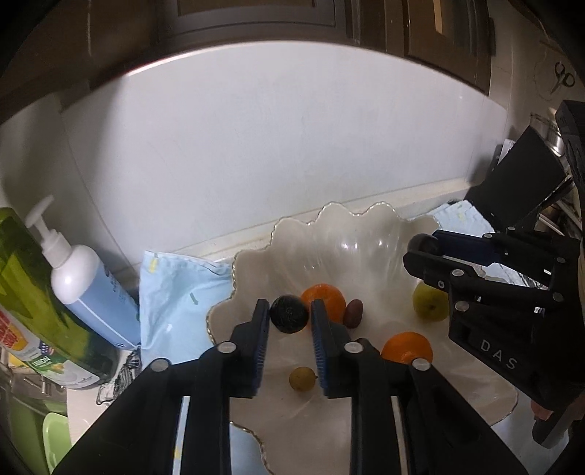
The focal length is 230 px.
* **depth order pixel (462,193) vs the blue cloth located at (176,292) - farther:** pixel (462,193)
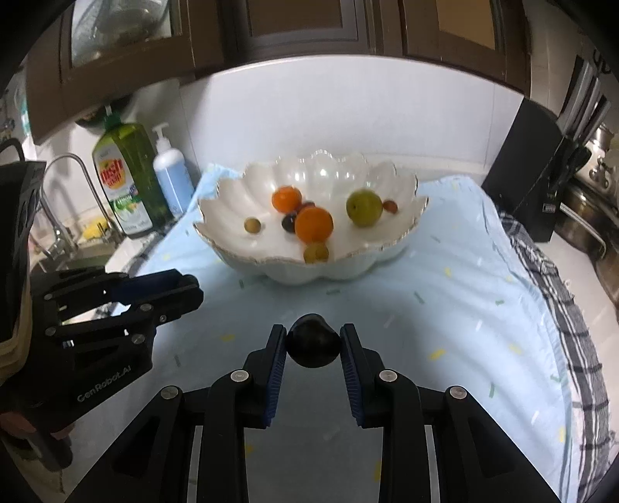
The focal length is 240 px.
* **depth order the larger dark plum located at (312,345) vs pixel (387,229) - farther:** pixel (387,229)
